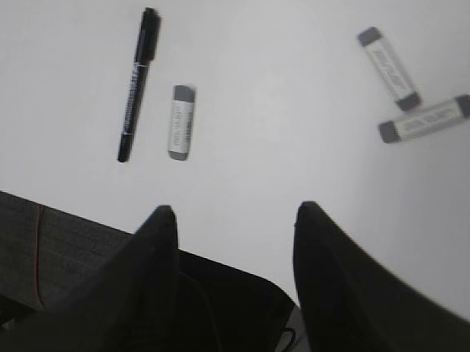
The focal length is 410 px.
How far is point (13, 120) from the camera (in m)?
0.41
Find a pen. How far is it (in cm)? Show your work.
Pixel: (144, 54)
Endpoints: (126, 160), (152, 9)
Span in the image = sqrt((152 - 126)^2 + (160 - 9)^2) = 153 px
Real span: about 13.4 cm
Distance = focal length * real span / span in the image = 410 * 13.4 / 153 = 35.9 cm
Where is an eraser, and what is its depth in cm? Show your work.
Pixel: (379, 52)
Endpoints: (366, 29), (412, 107)
Span in the image = sqrt((412 - 366)^2 + (107 - 29)^2) = 91 px
Real span: about 6.6 cm
Distance = focal length * real span / span in the image = 410 * 6.6 / 91 = 29.7 cm
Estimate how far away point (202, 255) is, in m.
0.37
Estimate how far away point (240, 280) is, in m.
0.36
